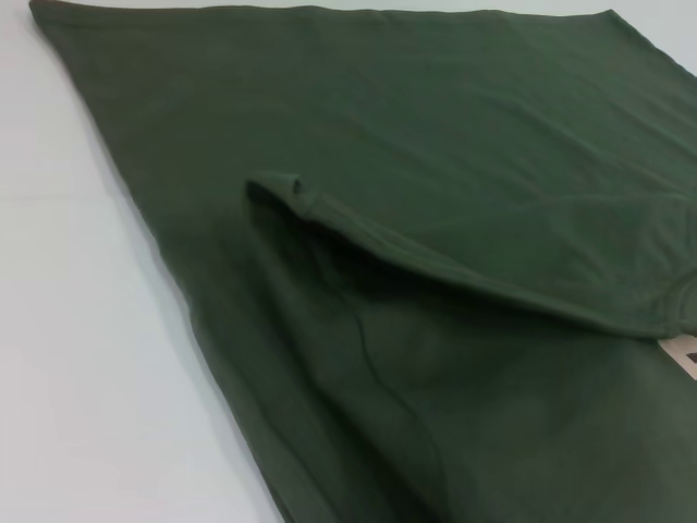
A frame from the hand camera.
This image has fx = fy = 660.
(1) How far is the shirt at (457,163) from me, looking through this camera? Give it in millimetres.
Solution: 373 mm.
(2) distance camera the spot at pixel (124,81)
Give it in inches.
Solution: 14.1 in.
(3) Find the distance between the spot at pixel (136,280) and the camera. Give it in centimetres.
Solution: 26.5 cm.
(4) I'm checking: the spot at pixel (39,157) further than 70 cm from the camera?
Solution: No.
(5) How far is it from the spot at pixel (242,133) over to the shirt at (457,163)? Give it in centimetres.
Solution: 12.1 cm.
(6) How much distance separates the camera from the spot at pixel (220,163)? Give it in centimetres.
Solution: 32.6 cm.
